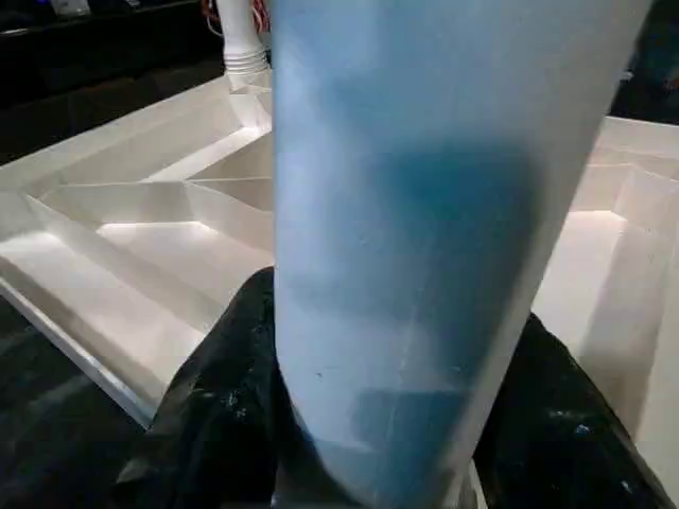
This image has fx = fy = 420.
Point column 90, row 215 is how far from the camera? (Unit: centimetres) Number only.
33.6
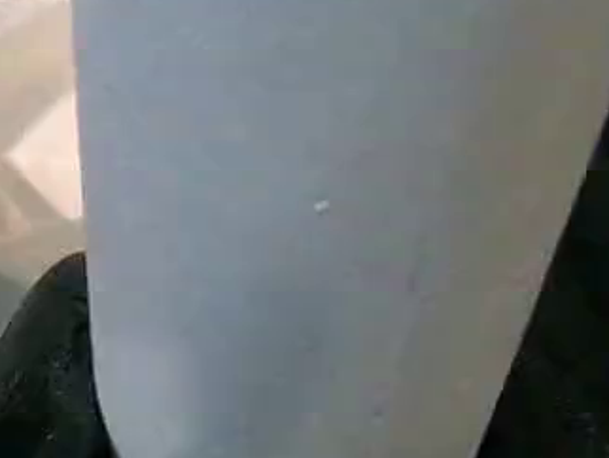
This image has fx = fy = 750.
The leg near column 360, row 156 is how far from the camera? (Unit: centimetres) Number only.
4.7
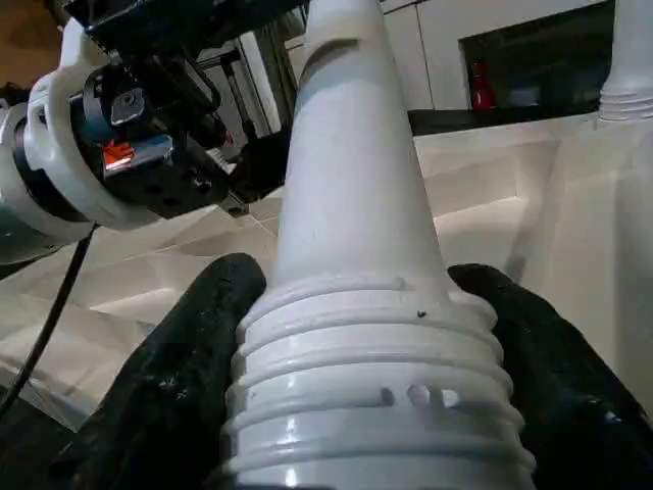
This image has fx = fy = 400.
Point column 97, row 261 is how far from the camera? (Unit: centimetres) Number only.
39.1
